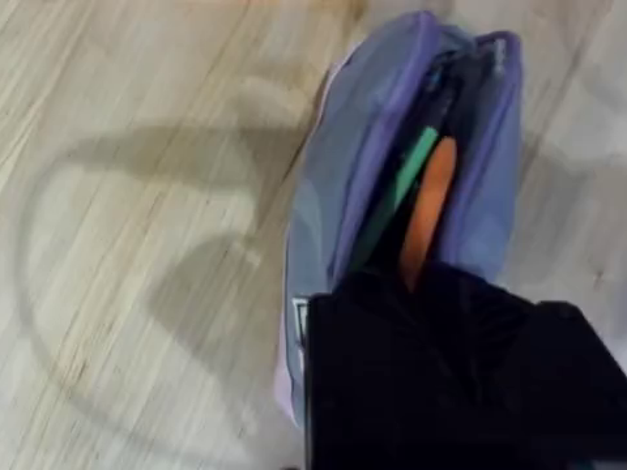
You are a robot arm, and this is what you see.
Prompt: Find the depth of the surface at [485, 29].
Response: Depth: 29.6 centimeters.

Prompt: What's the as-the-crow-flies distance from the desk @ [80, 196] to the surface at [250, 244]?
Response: Around 9.9 centimeters, point to point.

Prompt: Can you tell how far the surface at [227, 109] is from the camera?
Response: It's 27.4 centimeters away.

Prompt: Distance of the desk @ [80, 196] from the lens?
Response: Roughly 26.3 centimeters.

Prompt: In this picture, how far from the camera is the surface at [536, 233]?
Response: 30.6 centimeters.

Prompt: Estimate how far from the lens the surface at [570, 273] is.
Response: It's about 31.1 centimeters away.

